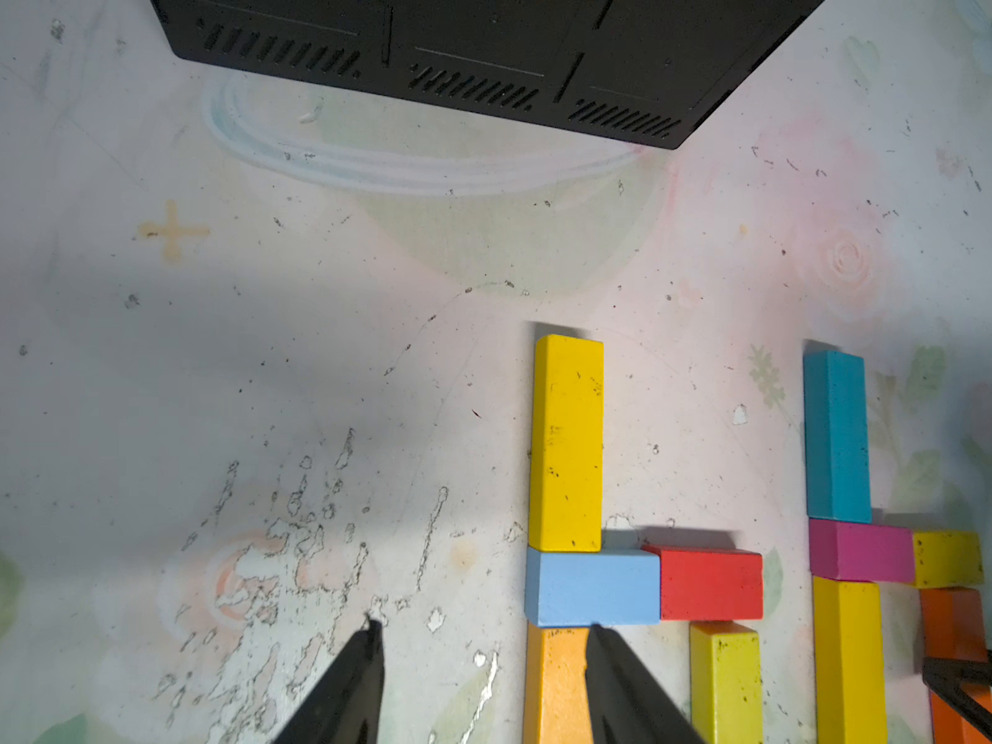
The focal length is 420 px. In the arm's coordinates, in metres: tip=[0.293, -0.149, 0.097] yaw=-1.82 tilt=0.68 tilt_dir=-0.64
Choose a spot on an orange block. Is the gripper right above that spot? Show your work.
Orange block: pixel (952, 611)
Spot straight below the gripper: (424, 548)
Offset right in the picture ~ 0.304 m
Offset up in the picture ~ -0.046 m
Picture right, in the arm's axes = (cos(yaw), sin(yaw)) = (cos(-1.82), sin(-1.82)) = (-0.247, -0.969)
Picture up, in the arm's axes = (-sin(yaw), cos(yaw)) = (0.969, -0.247)
Move = offset right * picture right + offset up * picture up = 0.304 * (-0.247, -0.969) + (-0.046) * (0.969, -0.247) = (-0.120, -0.283) m
Target = tip + move = (0.293, -0.149) + (-0.120, -0.283) = (0.173, -0.432) m
Distance to move = sqrt((-0.120)**2 + (-0.283)**2) = 0.307 m
Lined up (within 0.02 m)? 0.307 >= 0.02, so no
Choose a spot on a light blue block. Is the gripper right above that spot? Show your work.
Light blue block: pixel (580, 587)
Spot straight below the gripper: (424, 548)
Offset right in the picture ~ 0.065 m
Offset up in the picture ~ -0.016 m
Picture right, in the arm's axes = (cos(yaw), sin(yaw)) = (cos(-1.82), sin(-1.82)) = (-0.247, -0.969)
Picture up, in the arm's axes = (-sin(yaw), cos(yaw)) = (0.969, -0.247)
Move = offset right * picture right + offset up * picture up = 0.065 * (-0.247, -0.969) + (-0.016) * (0.969, -0.247) = (-0.032, -0.059) m
Target = tip + move = (0.293, -0.149) + (-0.032, -0.059) = (0.261, -0.208) m
Distance to move = sqrt((-0.032)**2 + (-0.059)**2) = 0.067 m
Lined up (within 0.02 m)? 0.067 >= 0.02, so no
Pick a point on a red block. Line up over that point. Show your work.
Red block: pixel (713, 584)
Spot straight below the gripper: (424, 548)
Offset right in the picture ~ 0.136 m
Offset up in the picture ~ -0.021 m
Picture right, in the arm's axes = (cos(yaw), sin(yaw)) = (cos(-1.82), sin(-1.82)) = (-0.247, -0.969)
Picture up, in the arm's axes = (-sin(yaw), cos(yaw)) = (0.969, -0.247)
Move = offset right * picture right + offset up * picture up = 0.136 * (-0.247, -0.969) + (-0.021) * (0.969, -0.247) = (-0.054, -0.127) m
Target = tip + move = (0.293, -0.149) + (-0.054, -0.127) = (0.239, -0.276) m
Distance to move = sqrt((-0.054)**2 + (-0.127)**2) = 0.138 m
Lined up to begin with (within 0.02 m)? 0.138 >= 0.02, so no
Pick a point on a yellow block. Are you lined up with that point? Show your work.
Yellow block: pixel (568, 367)
Spot straight below the gripper: (424, 548)
Offset right in the picture ~ 0.062 m
Offset up in the picture ~ 0.074 m
Picture right, in the arm's axes = (cos(yaw), sin(yaw)) = (cos(-1.82), sin(-1.82)) = (-0.247, -0.969)
Picture up, in the arm's axes = (-sin(yaw), cos(yaw)) = (0.969, -0.247)
Move = offset right * picture right + offset up * picture up = 0.062 * (-0.247, -0.969) + 0.074 * (0.969, -0.247) = (0.056, -0.078) m
Target = tip + move = (0.293, -0.149) + (0.056, -0.078) = (0.349, -0.227) m
Distance to move = sqrt(0.056**2 + (-0.078)**2) = 0.096 m
Lined up (within 0.02 m)? 0.096 >= 0.02, so no
